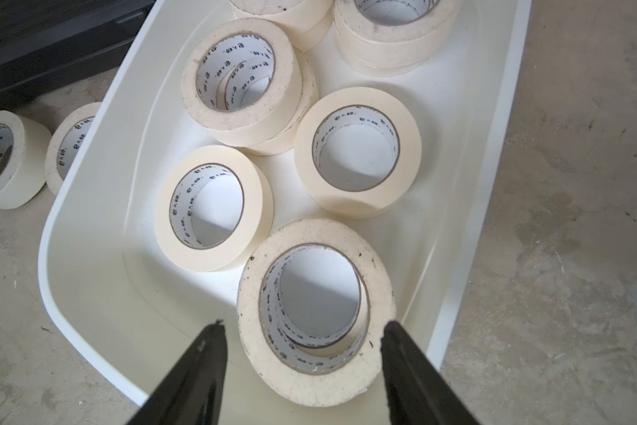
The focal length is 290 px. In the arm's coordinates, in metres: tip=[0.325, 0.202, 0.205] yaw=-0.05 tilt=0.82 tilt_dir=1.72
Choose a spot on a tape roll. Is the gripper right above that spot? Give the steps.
Tape roll: at (317, 380)
Spot straight below the gripper: (343, 303)
Gap right in the image: about -0.014 m
Gap up in the image: about -0.042 m
Image right, in the arm's axes = (cos(yaw), sin(yaw)) = (cos(-0.05), sin(-0.05)) = (0.999, -0.050)
Image up, in the arm's axes = (-sin(yaw), cos(yaw)) = (0.050, 0.999)
Move = gap right * image right + gap up * image up = -0.014 * (0.999, -0.050) + (-0.042) * (0.050, 0.999) = (-0.016, -0.041) m
Goal = tip + move = (0.325, 0.202) + (-0.016, -0.041) = (0.309, 0.161) m
Distance to move = sqrt((-0.016)^2 + (-0.041)^2) = 0.044 m
Lined up (within 0.02 m)? 0.044 >= 0.02, so no
